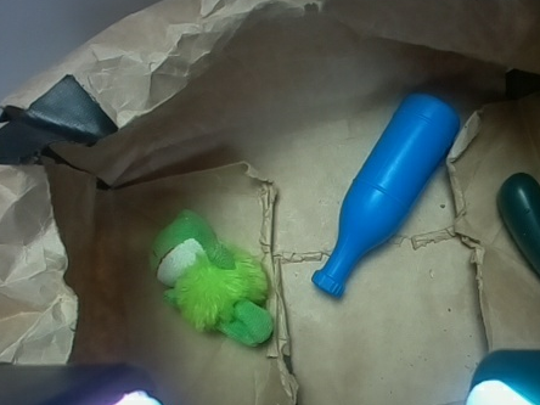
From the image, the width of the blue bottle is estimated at 0.031 m.
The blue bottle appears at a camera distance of 0.195 m.
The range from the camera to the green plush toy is 0.188 m.
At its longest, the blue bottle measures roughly 0.109 m.
